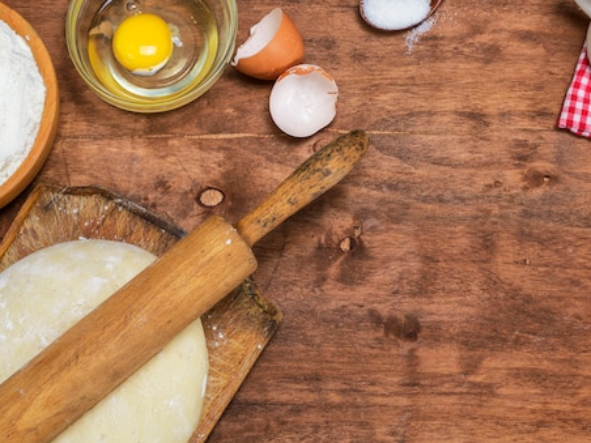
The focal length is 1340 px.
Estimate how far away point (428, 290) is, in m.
0.91
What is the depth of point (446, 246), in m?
0.92
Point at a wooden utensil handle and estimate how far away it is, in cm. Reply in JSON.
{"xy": [305, 184], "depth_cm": 83.3}
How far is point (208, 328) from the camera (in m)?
0.88
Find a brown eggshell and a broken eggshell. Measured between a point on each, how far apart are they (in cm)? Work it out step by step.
Brown eggshell: at (270, 47), depth ≈ 88.4 cm
Broken eggshell: at (303, 101), depth ≈ 90.7 cm
Offset in the image plane ≈ 4.0 cm
Depth offset = 90.7 − 88.4 = 2.3 cm
Distance = √(offset in the image plane² + depth offset²) = √(4.0² + 2.3²) = 4.6 cm
